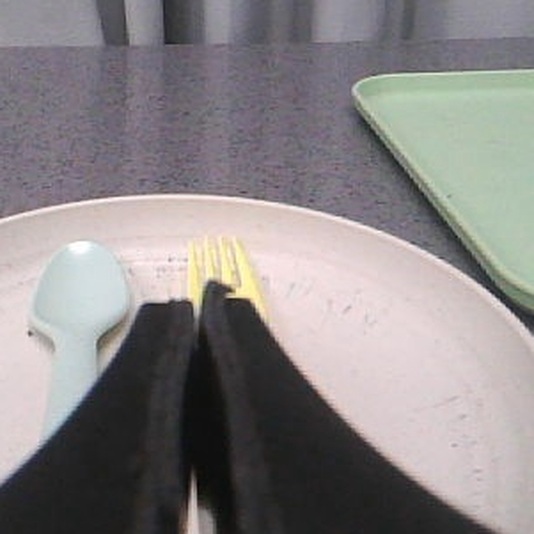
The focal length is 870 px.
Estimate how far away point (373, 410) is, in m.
0.245
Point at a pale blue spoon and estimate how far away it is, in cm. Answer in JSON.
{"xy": [80, 302], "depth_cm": 28.4}
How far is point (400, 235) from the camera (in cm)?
35.4
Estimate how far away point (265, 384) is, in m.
0.094
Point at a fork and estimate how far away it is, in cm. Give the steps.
Location: (219, 258)
Opposite edges: (188, 278), (258, 278)
Apparent size = 258 - 188 = 70 px
Physical size ≈ 2.5 cm
Distance = focal length · physical size / apparent size = 870 · 2.5 / 70 = 31.1 cm
